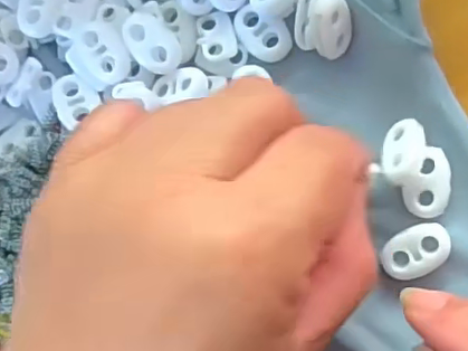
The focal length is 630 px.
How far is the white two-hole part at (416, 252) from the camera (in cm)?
20.0
